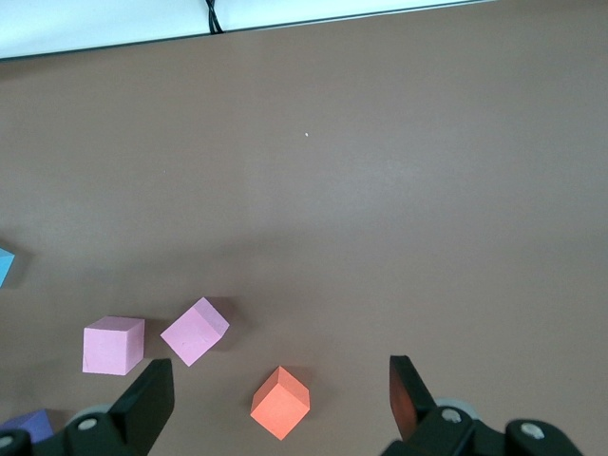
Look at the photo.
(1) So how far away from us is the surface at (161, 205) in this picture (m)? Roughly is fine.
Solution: Around 0.55 meters.
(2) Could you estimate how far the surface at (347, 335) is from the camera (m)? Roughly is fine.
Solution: I'd estimate 0.56 meters.
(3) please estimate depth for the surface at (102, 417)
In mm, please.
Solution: I'd estimate 107 millimeters.
